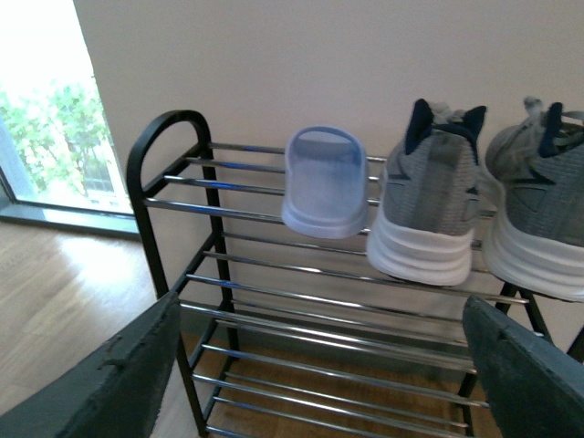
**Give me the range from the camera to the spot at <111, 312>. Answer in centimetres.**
approx. 101 cm

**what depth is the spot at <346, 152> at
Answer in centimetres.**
approx. 43 cm

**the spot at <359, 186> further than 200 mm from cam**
yep

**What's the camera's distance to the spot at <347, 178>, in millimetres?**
approx. 387 mm

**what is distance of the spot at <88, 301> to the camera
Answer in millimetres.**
approx. 1049 mm

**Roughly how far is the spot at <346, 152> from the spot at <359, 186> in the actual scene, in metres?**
approx. 0.09 m

